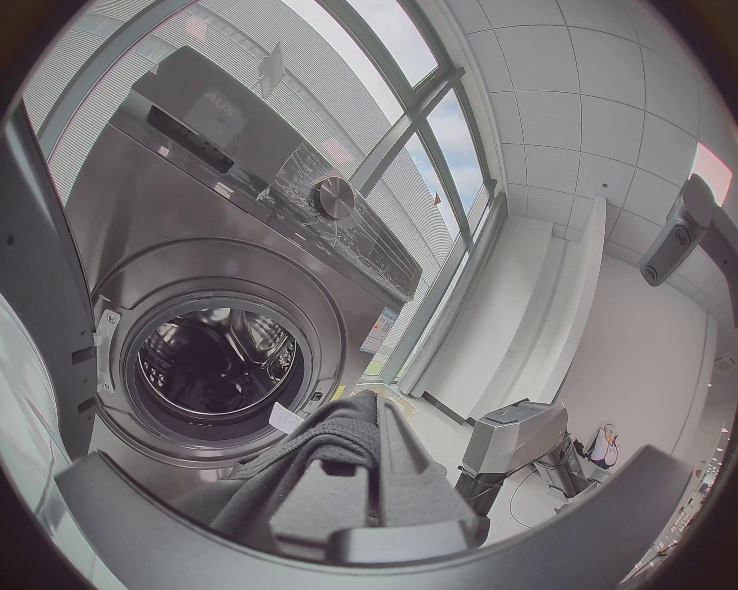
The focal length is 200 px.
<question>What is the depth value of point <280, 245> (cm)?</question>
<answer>24.3cm, roughly.</answer>
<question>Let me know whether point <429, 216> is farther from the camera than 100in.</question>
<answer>no</answer>
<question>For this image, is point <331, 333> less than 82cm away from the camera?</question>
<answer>yes</answer>
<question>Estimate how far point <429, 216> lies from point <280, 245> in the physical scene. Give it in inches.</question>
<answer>I get 67.6in.</answer>
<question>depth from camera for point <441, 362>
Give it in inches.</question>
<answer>I'd say 89.8in.</answer>
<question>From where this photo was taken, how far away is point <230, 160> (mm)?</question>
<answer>It's 162mm away.</answer>
